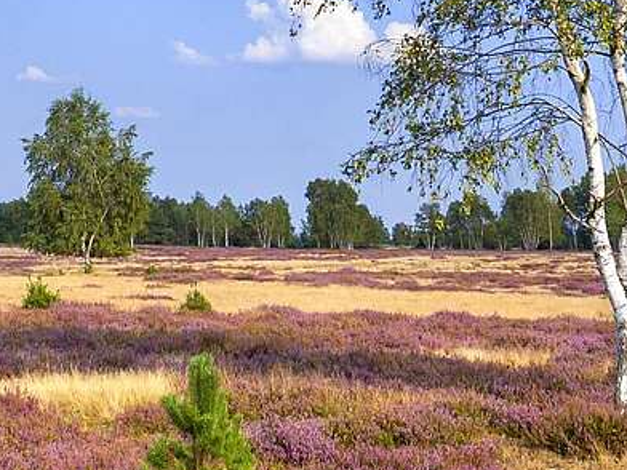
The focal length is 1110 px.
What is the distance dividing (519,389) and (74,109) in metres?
52.4

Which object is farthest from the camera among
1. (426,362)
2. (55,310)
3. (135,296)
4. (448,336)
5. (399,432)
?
(135,296)

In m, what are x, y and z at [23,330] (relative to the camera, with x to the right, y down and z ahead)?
(-5.71, 1.86, 21.27)

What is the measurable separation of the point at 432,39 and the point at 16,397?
19.4 ft

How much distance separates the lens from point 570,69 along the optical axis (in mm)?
12249

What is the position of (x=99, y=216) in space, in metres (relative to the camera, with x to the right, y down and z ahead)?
(-12.23, -1.04, 62.08)

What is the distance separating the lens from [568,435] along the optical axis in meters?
10.6

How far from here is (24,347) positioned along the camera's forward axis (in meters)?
17.9

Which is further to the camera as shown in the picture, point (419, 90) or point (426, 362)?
point (426, 362)

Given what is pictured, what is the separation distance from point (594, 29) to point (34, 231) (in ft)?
177

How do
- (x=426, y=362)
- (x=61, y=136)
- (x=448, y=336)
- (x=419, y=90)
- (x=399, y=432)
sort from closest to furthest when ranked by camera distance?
(x=399, y=432) < (x=419, y=90) < (x=426, y=362) < (x=448, y=336) < (x=61, y=136)

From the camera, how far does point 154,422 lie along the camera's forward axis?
10.9 m

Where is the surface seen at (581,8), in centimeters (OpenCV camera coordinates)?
(270, -233, 1176)

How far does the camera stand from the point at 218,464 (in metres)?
6.48

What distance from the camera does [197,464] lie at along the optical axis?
21.0ft

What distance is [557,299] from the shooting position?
40.6 meters

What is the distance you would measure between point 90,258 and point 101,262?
1359 centimetres

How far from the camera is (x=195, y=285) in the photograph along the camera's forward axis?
46.1 metres

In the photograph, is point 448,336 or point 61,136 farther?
point 61,136

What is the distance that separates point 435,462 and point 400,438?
57.6 inches

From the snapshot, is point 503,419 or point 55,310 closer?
point 503,419

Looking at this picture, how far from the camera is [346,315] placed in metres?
27.5

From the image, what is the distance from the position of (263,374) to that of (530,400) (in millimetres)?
3794
